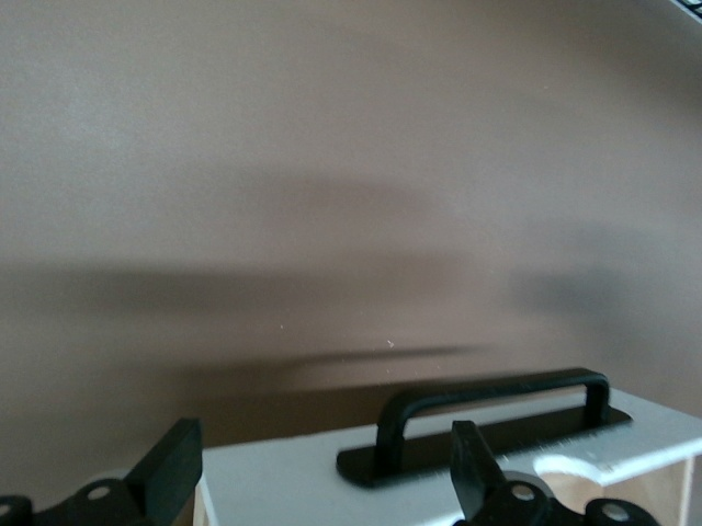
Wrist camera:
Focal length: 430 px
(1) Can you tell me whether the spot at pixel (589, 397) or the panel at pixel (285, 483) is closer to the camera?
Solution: panel at pixel (285, 483)
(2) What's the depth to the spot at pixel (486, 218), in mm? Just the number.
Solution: 401
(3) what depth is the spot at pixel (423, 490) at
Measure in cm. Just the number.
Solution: 18.1
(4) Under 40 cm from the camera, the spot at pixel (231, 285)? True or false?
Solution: true
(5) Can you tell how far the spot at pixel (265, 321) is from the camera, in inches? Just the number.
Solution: 12.3
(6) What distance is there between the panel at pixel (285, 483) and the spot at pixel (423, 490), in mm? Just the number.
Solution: 59
